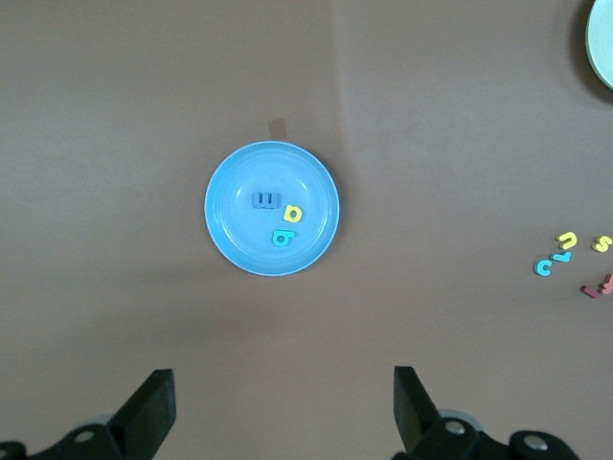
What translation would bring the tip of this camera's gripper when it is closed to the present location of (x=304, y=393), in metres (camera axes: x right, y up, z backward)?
(0.002, -0.196, -0.437)

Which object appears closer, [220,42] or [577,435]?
[220,42]

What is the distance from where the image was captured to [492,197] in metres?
0.562

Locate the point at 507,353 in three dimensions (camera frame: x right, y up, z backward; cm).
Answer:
(31.7, -19.1, -59.1)

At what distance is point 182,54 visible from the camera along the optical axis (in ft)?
1.771

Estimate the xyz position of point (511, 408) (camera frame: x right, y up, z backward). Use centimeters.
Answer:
(33.2, -28.6, -60.2)

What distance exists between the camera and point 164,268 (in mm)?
579

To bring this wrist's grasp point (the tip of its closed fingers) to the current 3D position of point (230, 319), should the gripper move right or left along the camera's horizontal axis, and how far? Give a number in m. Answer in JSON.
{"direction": "left", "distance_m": 0.115}

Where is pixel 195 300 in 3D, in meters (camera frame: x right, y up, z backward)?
(-0.179, -0.104, -0.584)

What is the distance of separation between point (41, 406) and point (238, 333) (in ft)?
1.161

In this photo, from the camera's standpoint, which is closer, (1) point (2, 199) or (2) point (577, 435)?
(1) point (2, 199)

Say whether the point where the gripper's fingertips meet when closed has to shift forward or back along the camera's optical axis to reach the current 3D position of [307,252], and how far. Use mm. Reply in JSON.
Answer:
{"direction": "forward", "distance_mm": 397}

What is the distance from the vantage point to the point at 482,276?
0.577 meters

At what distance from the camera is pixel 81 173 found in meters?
0.562

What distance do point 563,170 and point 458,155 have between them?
162 millimetres

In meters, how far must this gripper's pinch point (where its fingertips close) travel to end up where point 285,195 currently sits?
0.413

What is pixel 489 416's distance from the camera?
23.79 inches

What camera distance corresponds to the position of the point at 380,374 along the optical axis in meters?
0.597

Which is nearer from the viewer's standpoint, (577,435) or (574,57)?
(574,57)

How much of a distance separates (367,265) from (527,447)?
0.483 meters

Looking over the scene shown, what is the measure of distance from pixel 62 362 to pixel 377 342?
512 millimetres

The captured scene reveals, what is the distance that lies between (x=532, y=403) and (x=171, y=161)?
692 millimetres

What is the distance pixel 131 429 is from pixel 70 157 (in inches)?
22.37

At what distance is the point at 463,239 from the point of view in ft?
1.870

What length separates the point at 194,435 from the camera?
613mm
